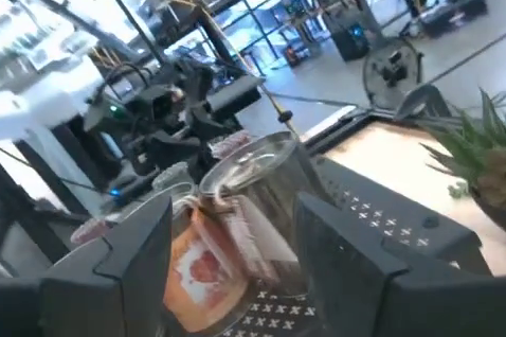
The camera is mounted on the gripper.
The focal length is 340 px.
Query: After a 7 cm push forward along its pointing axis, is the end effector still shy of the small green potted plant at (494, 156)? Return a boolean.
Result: True
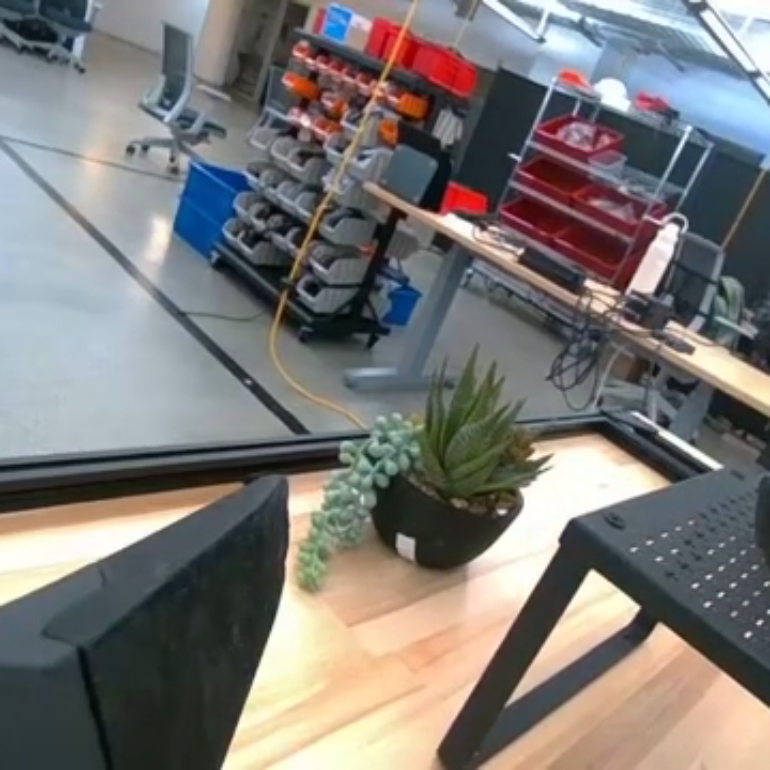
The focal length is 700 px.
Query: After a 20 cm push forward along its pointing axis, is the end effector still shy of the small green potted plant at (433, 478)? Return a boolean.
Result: True
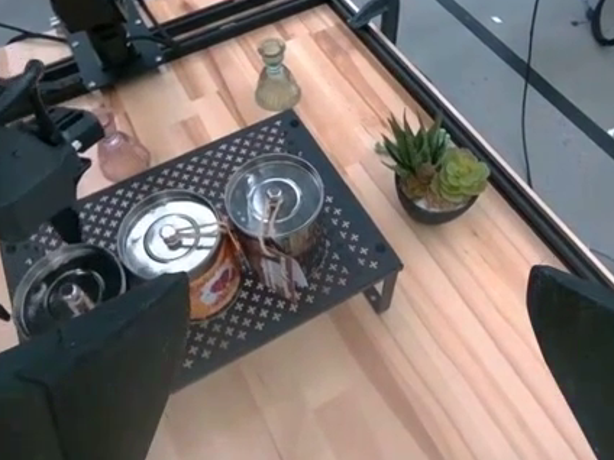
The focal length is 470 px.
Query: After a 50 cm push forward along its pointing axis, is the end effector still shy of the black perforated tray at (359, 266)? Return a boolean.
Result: False
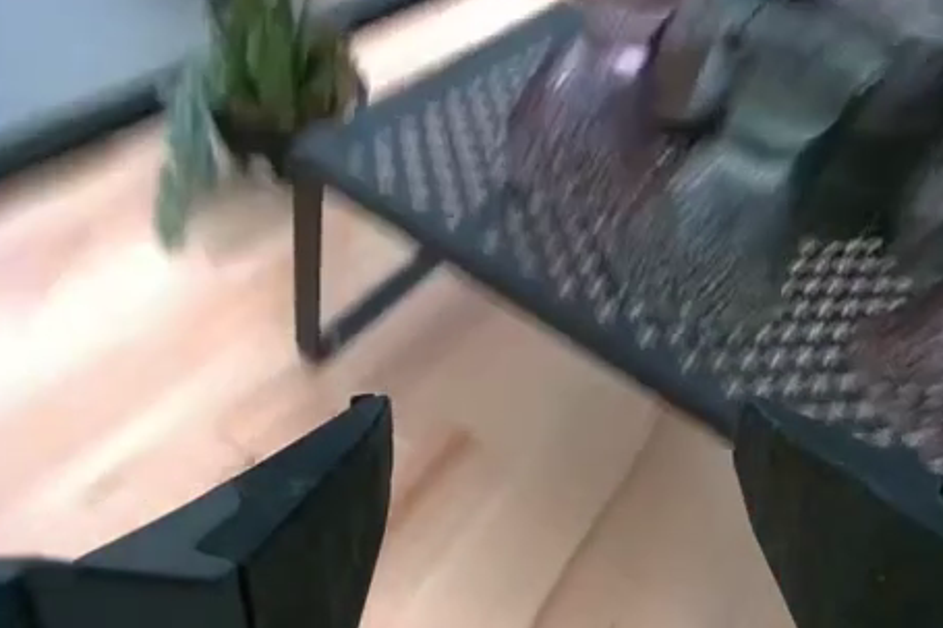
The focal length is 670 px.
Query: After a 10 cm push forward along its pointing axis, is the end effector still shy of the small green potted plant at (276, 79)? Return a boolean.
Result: True
